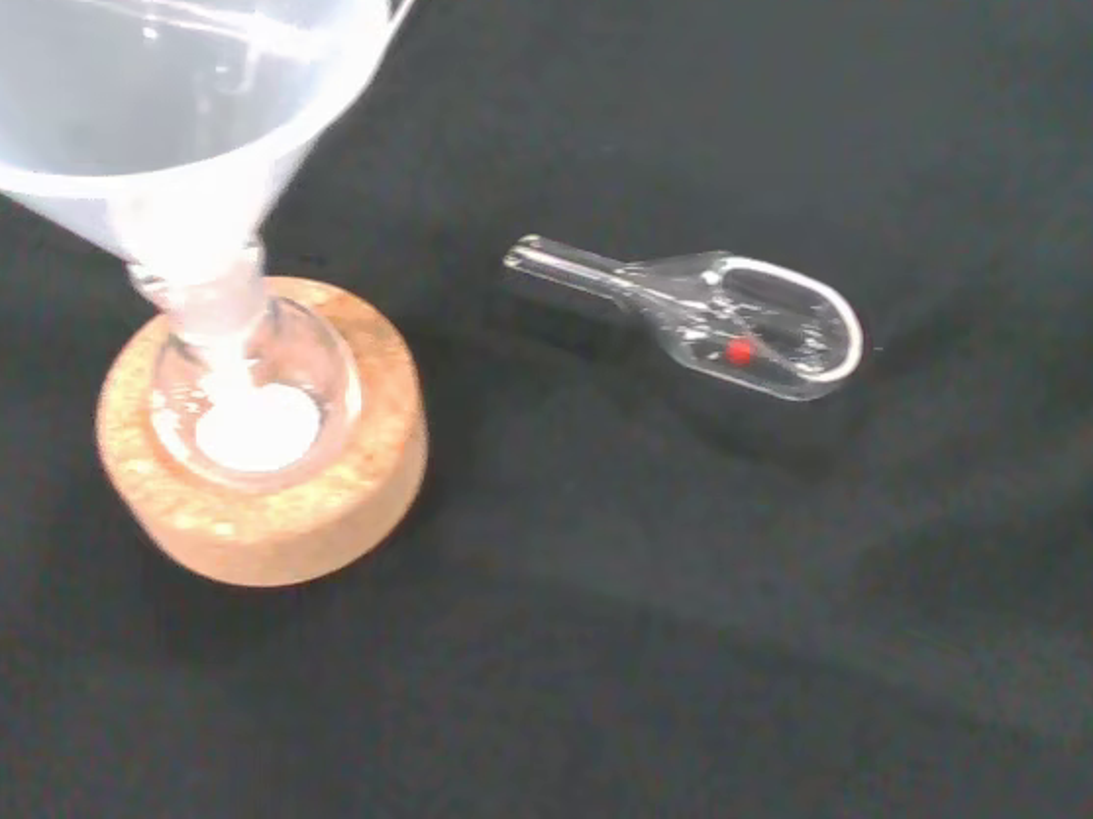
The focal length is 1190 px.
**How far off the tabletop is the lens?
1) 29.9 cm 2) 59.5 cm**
1

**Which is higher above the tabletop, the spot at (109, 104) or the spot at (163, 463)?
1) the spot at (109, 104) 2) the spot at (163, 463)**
1

